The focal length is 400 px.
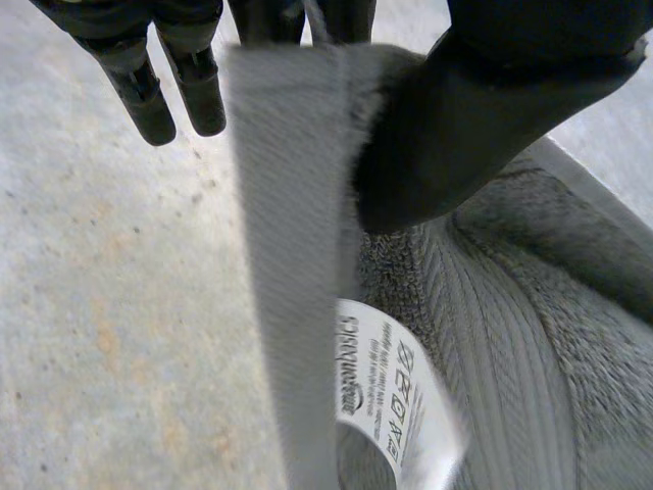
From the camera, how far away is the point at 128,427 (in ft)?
1.657

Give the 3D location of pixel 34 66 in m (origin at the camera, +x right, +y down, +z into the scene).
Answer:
(-0.504, -0.312, 0.682)

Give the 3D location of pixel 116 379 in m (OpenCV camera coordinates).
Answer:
(-0.278, 0.172, 0.524)

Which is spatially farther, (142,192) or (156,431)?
(142,192)

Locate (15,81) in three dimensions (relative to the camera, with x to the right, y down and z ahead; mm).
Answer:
(-521, -280, 664)

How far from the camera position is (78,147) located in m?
0.642

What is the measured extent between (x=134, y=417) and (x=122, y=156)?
15.91 inches

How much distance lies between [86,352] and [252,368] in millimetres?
220

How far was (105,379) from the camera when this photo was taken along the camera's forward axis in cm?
52.1

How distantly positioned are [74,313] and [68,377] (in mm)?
84

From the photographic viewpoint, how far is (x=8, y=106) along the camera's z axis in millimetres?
643

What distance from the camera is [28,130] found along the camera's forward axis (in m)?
0.634

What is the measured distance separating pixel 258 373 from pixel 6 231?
1.354 feet

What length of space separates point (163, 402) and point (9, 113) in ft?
1.724

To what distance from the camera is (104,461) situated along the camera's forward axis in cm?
48.5

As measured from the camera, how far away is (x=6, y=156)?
0.609m

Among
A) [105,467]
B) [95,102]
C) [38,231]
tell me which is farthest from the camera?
[95,102]

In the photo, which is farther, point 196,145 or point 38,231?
point 196,145

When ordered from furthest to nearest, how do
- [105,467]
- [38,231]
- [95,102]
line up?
[95,102], [38,231], [105,467]

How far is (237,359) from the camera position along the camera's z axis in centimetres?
57.0

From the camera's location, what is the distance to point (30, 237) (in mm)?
570

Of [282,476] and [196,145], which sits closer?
[282,476]

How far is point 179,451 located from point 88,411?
125 mm
